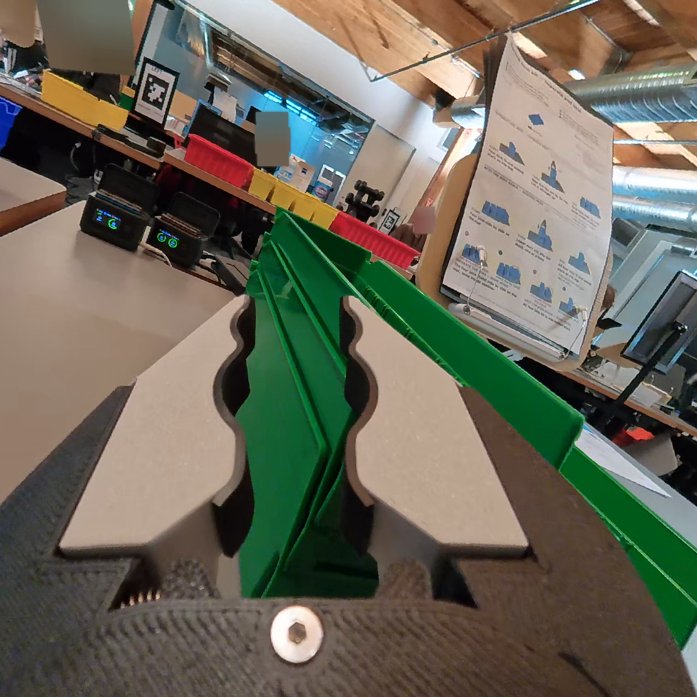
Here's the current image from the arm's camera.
Tell me how far into the scene point <76, 327> sits, measured from the camera. Measure in meters. Roughly is fine. Number only.

0.33

Point <683, 66> vs point <502, 144>, which is nearer the lens?

point <502, 144>

how far past point <80, 305> is point <536, 224>, depth-wise
Measure in meters. Roughly is fine. Number only.

0.31

